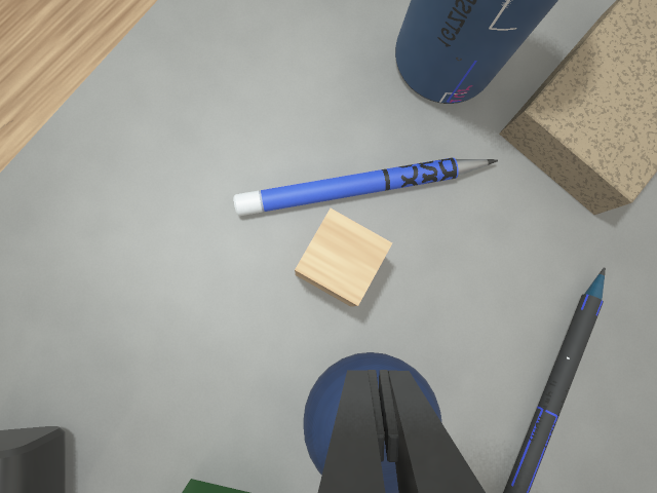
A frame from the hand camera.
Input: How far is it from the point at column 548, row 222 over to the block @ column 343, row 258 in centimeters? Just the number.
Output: 11.4
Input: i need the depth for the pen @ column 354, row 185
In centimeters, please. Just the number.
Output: 22.9
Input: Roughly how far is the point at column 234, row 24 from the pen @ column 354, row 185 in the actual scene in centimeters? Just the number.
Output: 10.7
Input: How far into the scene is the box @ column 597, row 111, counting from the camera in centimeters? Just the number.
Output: 22.1
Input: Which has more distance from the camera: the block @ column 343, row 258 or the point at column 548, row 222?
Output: point at column 548, row 222
